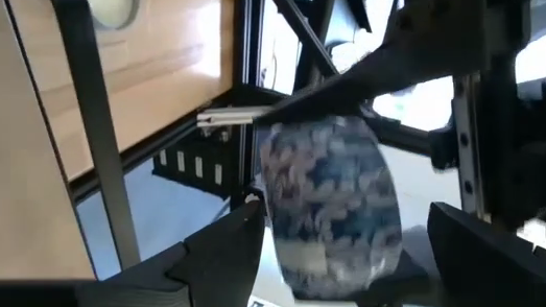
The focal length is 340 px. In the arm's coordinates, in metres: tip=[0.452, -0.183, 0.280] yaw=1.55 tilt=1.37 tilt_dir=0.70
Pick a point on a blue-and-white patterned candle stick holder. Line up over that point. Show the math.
Blue-and-white patterned candle stick holder: at (330, 205)
Spot straight below the gripper: (88, 138)
Gap right in the image ≈ -0.001 m
Gap up in the image ≈ 0.015 m, ignoring height (the point only appears below the landing spot because of the viewpoint)
Image right, in the arm's axes = (cos(yaw), sin(yaw)) = (cos(1.55), sin(1.55)) = (0.021, 1.000)
Image up, in the arm's axes = (-sin(yaw), cos(yaw)) = (-1.000, 0.021)
Move = gap right · image right + gap up · image up = -0.001 · (0.021, 1.000) + 0.015 · (-1.000, 0.021) = (-0.015, -0.001) m
Target = tip + move = (0.452, -0.183) + (-0.015, -0.001) = (0.437, -0.184) m
Distance to move = √((-0.015)² + (-0.001)²) = 0.015 m
Lined up before the move (within 0.02 m)? 0.015 < 0.02, so yes
